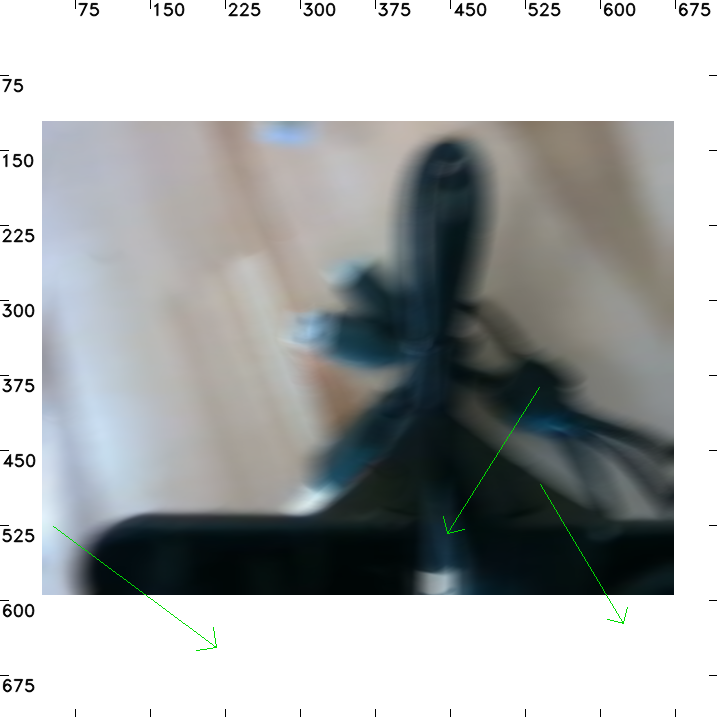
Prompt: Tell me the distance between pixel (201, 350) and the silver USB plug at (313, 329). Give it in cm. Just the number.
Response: 4.3

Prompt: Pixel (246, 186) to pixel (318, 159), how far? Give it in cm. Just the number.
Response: 2.8

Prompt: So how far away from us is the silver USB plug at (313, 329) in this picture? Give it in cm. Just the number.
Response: 14.5

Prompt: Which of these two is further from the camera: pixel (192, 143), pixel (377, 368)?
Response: pixel (192, 143)

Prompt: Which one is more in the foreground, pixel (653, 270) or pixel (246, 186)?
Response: pixel (653, 270)

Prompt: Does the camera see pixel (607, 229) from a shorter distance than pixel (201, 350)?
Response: yes

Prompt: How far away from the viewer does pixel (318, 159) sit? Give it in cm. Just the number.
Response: 15.4

